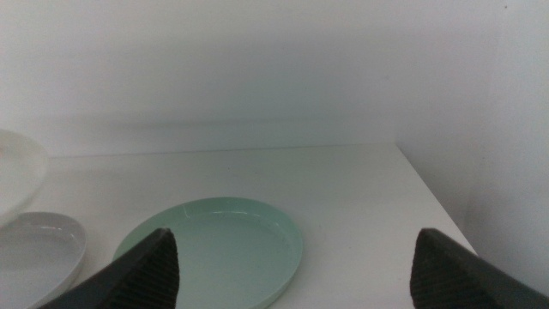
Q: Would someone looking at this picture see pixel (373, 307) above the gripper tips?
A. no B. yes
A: A
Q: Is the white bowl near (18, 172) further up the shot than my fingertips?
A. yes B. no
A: A
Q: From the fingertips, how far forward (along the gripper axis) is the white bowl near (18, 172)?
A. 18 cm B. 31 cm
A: B
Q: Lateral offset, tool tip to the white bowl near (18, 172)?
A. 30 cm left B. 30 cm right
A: A
